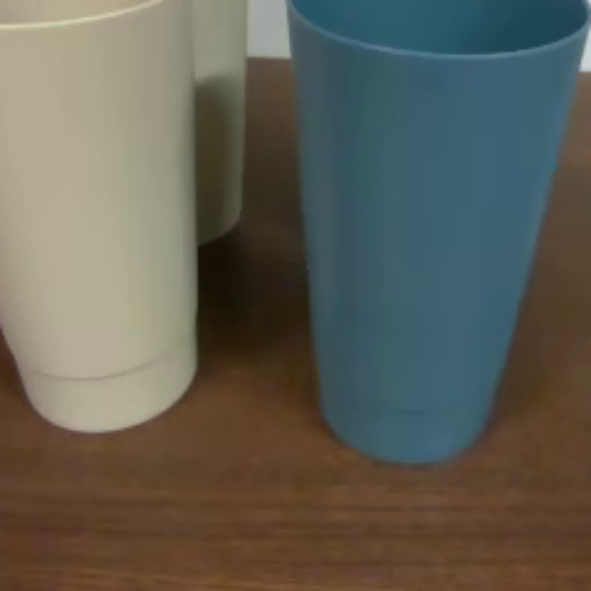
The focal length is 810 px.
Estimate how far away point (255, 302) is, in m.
0.375
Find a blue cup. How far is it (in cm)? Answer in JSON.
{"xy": [448, 157], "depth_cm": 21.7}
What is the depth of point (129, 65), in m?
0.230
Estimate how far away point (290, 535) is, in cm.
27.1
